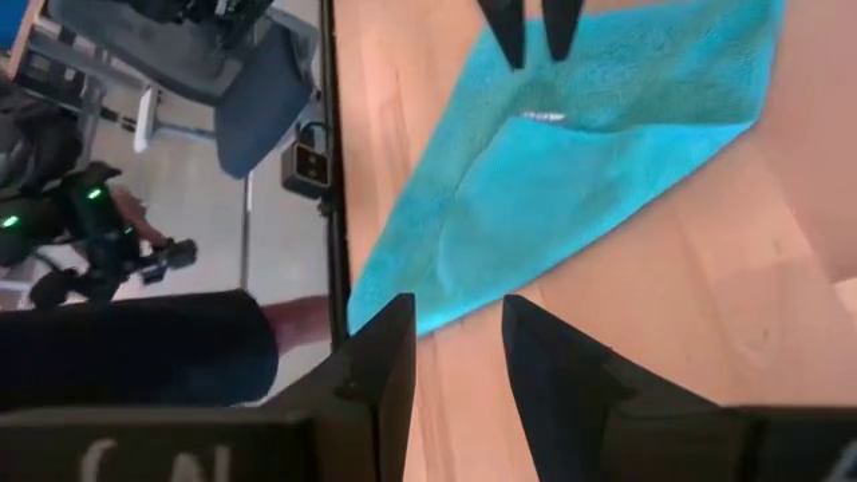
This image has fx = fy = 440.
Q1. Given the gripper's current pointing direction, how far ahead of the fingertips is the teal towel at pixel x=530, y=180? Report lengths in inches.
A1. 8.3 in.

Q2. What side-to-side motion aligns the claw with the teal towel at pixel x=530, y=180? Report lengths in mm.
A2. Right by 63 mm.

